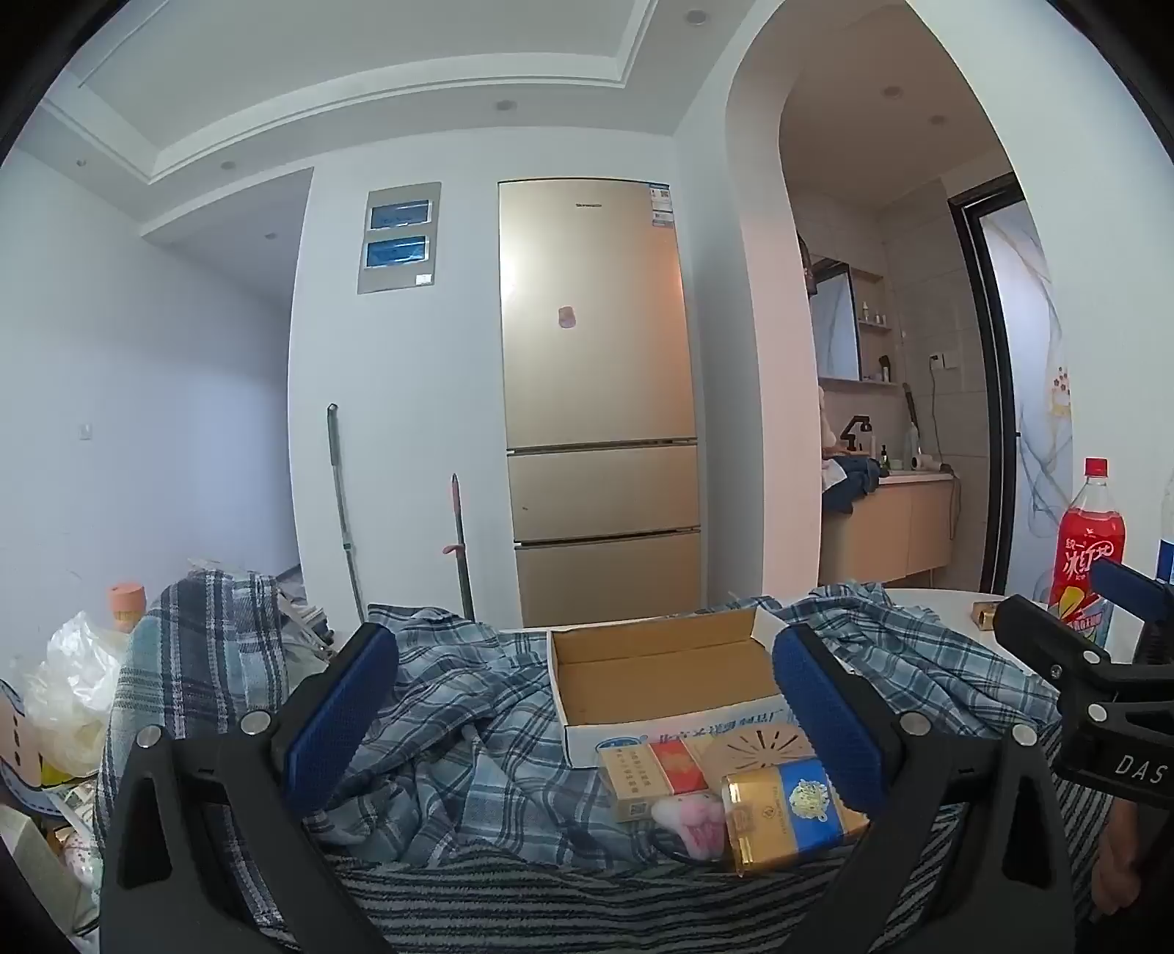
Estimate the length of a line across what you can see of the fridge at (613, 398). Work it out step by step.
Real size ~ 51.5 cm
Endpoints: (506, 405), (692, 394)
Size in pixels = sqrt((692 - 506)**2 + (405 - 394)**2) = 186 px
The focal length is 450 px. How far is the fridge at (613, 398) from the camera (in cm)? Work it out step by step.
Distance = focal length * real size / size in pixels = 450 * 51.5 / 186 = 124.6 cm
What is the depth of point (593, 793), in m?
0.252
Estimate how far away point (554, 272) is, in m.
1.134
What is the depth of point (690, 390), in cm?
122.0
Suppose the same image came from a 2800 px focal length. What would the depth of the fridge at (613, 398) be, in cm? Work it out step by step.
Distance = focal length * real size / size in pixels = 2800 * 51.5 / 186 = 775.3 cm
